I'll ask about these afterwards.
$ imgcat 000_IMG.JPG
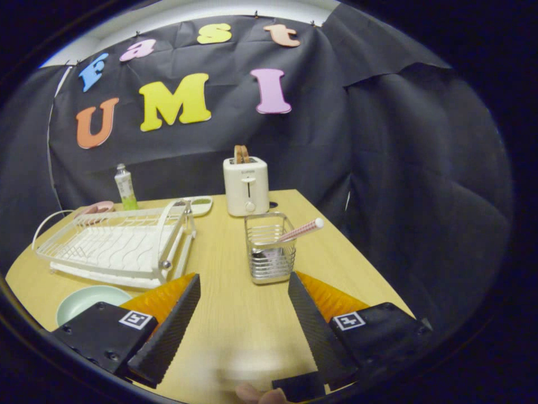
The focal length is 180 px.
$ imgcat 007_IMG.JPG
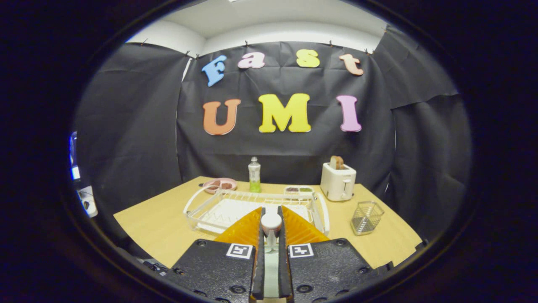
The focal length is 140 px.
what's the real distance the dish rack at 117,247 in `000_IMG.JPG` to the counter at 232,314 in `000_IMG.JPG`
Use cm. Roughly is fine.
34

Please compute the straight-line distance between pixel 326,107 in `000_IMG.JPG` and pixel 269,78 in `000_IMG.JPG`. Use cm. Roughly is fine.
32

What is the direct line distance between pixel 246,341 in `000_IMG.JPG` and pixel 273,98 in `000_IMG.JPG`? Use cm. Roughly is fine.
94

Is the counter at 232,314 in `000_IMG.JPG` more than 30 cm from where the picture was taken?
No

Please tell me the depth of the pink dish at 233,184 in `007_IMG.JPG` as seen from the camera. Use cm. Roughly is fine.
77

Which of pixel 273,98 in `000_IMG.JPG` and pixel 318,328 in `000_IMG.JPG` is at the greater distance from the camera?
pixel 273,98 in `000_IMG.JPG`

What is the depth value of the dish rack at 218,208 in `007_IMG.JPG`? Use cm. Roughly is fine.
47

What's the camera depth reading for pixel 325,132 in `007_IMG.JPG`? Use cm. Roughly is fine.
86

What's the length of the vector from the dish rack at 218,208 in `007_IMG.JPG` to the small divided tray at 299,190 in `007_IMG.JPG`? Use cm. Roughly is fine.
45

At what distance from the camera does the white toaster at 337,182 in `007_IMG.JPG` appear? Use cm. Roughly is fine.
54

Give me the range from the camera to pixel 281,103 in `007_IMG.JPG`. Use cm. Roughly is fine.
88

